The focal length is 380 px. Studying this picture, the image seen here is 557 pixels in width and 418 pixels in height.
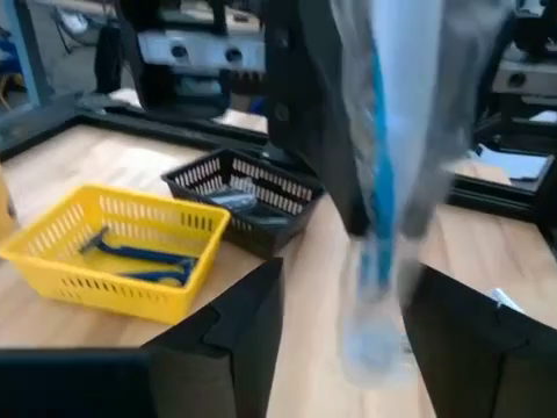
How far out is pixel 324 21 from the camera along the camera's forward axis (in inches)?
3.94

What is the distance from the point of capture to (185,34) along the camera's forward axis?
137 mm

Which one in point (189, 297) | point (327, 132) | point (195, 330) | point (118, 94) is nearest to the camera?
point (195, 330)

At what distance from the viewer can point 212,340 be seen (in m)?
0.063

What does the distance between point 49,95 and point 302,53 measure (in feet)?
10.238

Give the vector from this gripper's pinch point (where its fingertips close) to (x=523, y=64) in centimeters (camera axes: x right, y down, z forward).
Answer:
(6.6, -7.1, 1.6)

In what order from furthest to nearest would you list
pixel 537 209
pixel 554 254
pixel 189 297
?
pixel 537 209 → pixel 554 254 → pixel 189 297

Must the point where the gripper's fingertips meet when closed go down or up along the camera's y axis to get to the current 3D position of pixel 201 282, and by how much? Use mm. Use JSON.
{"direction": "down", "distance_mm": 47}

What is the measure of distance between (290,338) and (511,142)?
243 mm

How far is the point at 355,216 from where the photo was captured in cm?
8.1

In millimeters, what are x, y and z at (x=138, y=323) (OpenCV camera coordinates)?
(-116, 96, 323)

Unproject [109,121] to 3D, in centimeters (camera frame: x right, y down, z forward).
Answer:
(-26.3, -13.7, 61.1)

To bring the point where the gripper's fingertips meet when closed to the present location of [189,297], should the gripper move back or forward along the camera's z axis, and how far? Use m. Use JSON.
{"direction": "forward", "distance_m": 0.204}

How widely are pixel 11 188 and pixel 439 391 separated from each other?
51.9cm

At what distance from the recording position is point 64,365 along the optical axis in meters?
0.036

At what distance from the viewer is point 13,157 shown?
0.519 metres

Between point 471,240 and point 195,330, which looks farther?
point 471,240

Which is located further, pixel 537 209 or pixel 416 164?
pixel 537 209

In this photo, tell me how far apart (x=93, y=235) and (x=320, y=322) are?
0.241 meters

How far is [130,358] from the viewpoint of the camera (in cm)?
3.7

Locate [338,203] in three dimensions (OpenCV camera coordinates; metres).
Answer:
(0.015, -0.001, 0.091)

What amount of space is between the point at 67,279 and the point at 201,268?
0.101 m

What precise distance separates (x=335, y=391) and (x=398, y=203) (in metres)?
0.256

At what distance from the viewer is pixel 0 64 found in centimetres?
275.1

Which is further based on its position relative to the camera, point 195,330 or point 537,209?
point 537,209

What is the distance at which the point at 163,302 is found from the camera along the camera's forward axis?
0.299 m

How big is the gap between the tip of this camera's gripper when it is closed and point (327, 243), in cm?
33.2
